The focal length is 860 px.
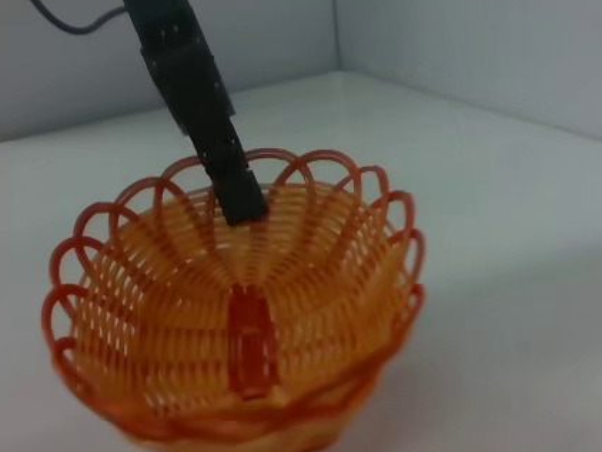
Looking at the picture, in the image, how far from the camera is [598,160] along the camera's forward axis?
1.925 feet

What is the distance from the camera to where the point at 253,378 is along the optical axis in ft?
1.142

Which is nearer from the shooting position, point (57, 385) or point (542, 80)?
point (57, 385)

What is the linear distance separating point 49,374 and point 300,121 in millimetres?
412

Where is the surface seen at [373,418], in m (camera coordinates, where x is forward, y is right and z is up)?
(0.340, 0.028, -0.076)

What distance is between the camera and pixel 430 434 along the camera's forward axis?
1.076 feet

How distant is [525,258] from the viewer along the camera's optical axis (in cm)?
45.8

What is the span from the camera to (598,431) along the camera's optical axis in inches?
12.60

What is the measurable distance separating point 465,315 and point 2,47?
21.66 inches

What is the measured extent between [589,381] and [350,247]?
11.2cm

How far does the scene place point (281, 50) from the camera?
2.959 ft

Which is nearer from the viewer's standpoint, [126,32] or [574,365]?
[574,365]

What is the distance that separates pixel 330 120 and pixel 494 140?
158mm

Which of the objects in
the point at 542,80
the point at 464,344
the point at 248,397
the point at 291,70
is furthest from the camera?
the point at 291,70

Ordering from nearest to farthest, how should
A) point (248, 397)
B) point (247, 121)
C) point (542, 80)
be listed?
1. point (248, 397)
2. point (542, 80)
3. point (247, 121)

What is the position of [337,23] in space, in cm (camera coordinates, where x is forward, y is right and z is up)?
(91.7, 3.9, 21.5)

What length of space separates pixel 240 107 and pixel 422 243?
386mm

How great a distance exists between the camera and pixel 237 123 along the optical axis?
77.7cm

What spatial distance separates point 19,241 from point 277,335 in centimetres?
26.2

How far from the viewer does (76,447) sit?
34.4 cm

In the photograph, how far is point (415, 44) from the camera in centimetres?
79.4

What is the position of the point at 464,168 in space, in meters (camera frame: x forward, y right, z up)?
(0.599, 0.113, 0.040)

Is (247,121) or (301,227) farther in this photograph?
(247,121)
